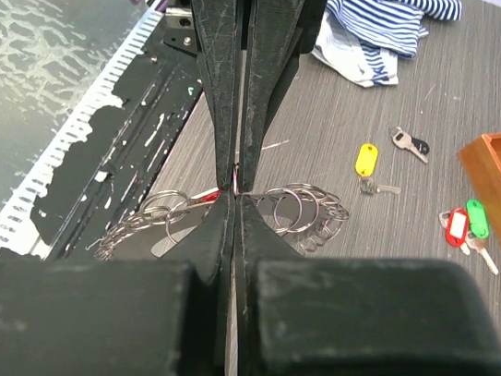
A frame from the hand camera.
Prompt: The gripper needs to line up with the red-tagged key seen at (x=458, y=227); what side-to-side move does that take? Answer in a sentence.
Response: The lateral move that lines the hand up with the red-tagged key seen at (x=458, y=227) is 259 mm to the right.

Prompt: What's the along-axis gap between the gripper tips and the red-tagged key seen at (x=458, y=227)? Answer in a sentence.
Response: The fingertips would draw even with the red-tagged key seen at (x=458, y=227) after a forward move of 128 mm.

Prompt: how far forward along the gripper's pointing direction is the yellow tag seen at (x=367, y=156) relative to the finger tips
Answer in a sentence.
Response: The axial distance from the jaws to the yellow tag seen at (x=367, y=156) is 213 mm.

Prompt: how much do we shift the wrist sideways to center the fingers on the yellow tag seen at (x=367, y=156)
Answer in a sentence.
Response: The sideways correction needed to align the end effector with the yellow tag seen at (x=367, y=156) is 162 mm to the right.

